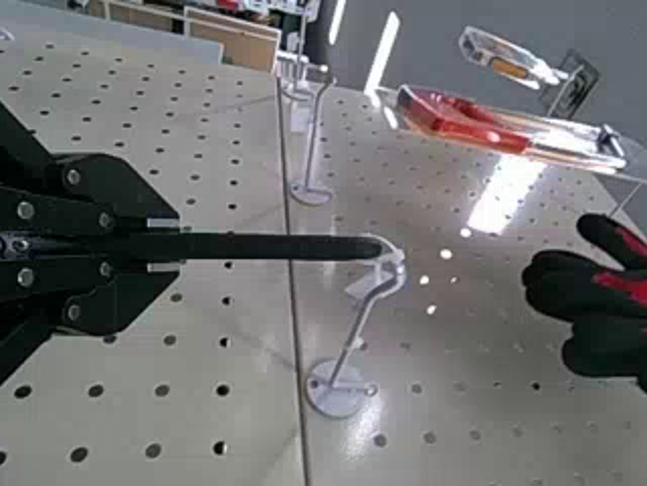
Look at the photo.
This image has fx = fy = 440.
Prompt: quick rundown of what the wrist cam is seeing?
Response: A light-coloured pegboard surface with a seam down it and a few pale metal hooks mounted on it. A black gripper reaches in from the left with its tip at one of the hooks. Clear packages, one with a red item inside, are at the upper right.

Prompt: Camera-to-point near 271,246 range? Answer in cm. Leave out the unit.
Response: 14

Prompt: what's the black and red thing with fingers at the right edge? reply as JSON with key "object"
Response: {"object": "glove"}

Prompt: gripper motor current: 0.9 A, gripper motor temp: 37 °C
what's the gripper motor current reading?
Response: The gripper motor current is 0.9 A.

